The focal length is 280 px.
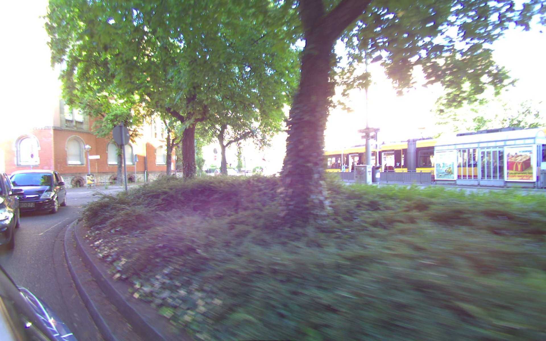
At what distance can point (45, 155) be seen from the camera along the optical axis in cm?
2447

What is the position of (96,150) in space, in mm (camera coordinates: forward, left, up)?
(29129, 17657, 1945)

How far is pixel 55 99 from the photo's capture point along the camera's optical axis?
24.8 meters

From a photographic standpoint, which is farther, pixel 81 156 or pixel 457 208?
pixel 81 156

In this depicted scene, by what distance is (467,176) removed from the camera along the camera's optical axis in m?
19.2

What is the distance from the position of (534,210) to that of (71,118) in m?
32.1

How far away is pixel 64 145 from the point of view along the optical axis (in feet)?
83.7

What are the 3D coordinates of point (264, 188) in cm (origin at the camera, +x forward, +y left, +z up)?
(700, 11, -46)

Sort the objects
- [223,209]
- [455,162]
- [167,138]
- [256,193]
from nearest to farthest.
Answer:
1. [223,209]
2. [256,193]
3. [455,162]
4. [167,138]

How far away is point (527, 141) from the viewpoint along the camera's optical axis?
14591mm

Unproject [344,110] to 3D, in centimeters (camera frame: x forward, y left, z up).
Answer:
(466, -125, 95)

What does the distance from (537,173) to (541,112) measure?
18001mm

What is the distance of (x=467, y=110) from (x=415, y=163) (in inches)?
746

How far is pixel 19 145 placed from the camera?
24.5 m

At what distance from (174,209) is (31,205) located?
6623 millimetres

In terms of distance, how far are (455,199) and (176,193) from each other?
576 cm

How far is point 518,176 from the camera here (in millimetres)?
14927

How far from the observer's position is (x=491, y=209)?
3.70m

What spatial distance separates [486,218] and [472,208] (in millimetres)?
382

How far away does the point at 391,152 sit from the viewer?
81.9ft

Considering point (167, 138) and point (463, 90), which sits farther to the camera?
point (167, 138)

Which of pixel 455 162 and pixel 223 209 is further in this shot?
pixel 455 162

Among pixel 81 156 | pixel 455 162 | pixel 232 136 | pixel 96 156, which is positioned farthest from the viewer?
pixel 81 156
